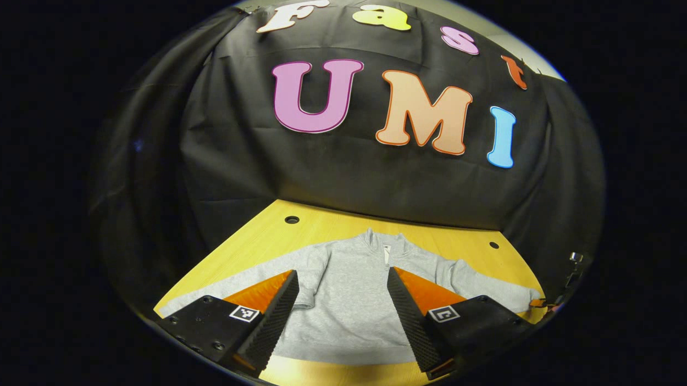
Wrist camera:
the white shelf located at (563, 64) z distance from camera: no white shelf in this image
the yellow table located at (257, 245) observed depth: 425 millimetres
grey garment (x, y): (350, 292)
